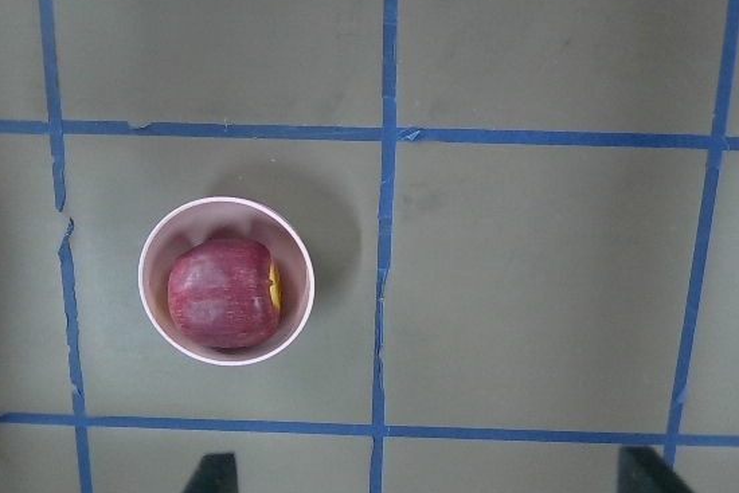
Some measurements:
Is the apple still farther away than 130 mm along the line the tool tip is pointing?
(A) Yes (B) No
=> A
Would the gripper still be short of the bowl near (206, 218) after advancing 500 mm in the direction it points?
(A) Yes (B) No
=> B
The bowl — how much sideways and how much up or down to line up?
(A) right by 138 mm, up by 43 mm (B) left by 138 mm, down by 43 mm (C) right by 138 mm, down by 43 mm (D) left by 138 mm, up by 43 mm
=> D
